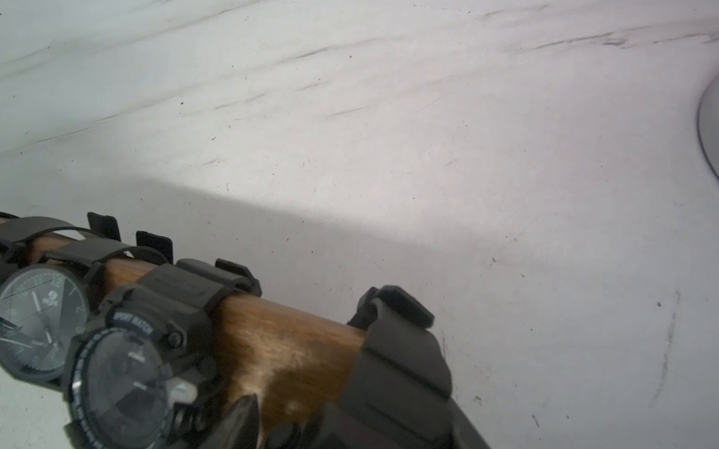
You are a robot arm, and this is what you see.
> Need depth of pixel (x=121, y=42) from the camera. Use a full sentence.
The distance between the lens and pixel (x=121, y=42) is 30.8 cm.
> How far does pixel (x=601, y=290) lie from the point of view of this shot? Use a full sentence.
The range from the camera to pixel (x=601, y=290) is 18.1 cm.
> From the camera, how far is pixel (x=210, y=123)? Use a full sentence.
By my estimate, pixel (x=210, y=123) is 25.4 cm from the camera.
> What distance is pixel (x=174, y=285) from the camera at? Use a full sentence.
The camera sees pixel (x=174, y=285) at a depth of 10.6 cm.
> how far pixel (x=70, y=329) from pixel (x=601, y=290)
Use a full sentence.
The distance separating pixel (x=70, y=329) and pixel (x=601, y=290) is roughly 25.5 cm.
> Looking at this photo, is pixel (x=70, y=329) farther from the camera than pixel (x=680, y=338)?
No.
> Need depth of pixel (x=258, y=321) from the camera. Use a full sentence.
From the lens, pixel (x=258, y=321) is about 10.4 cm away.
